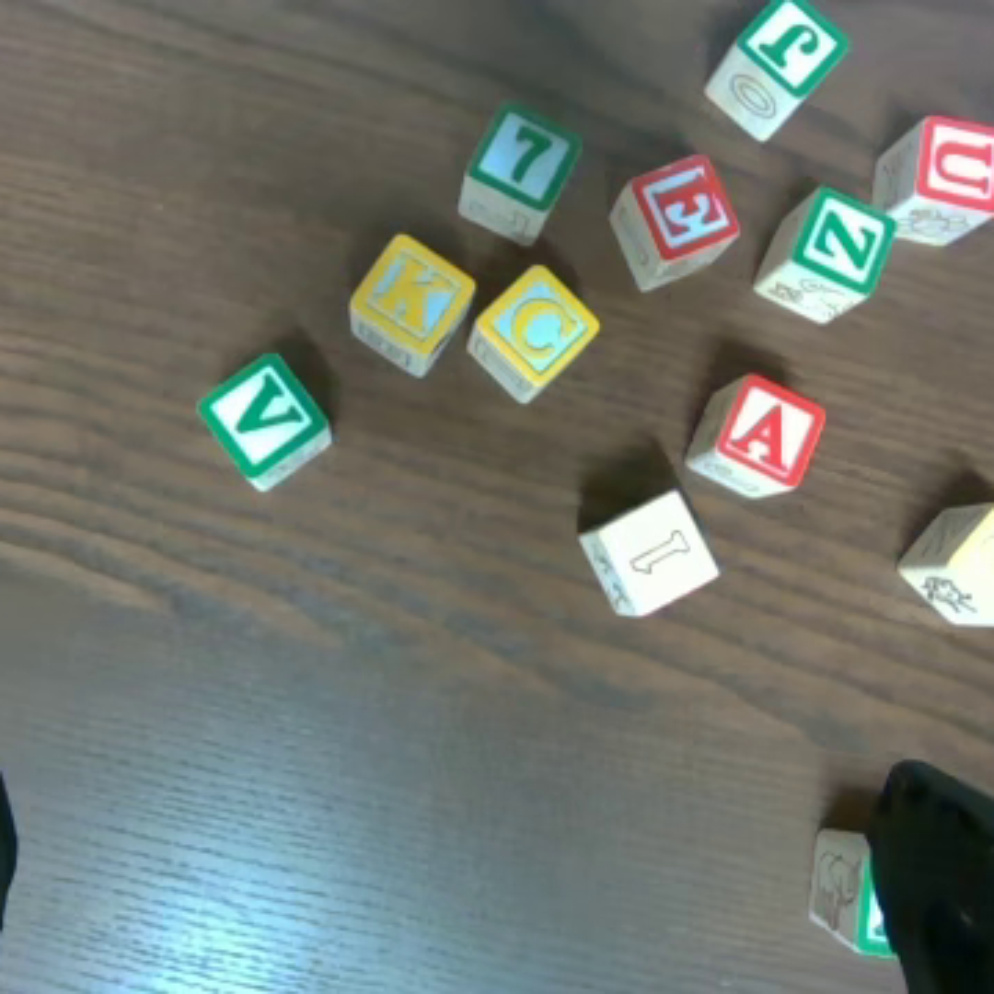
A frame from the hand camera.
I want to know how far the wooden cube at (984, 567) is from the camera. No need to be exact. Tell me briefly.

Estimated at 28 cm.

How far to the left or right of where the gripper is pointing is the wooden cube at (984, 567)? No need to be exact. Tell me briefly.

About 18 cm to the right, I think.

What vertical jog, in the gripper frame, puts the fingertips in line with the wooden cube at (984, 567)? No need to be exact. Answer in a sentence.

Go 7 cm down.

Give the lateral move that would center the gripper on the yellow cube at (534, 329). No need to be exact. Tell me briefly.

Maybe 3 cm to the right.

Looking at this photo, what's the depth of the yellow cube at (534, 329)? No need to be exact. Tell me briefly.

28 cm or so.

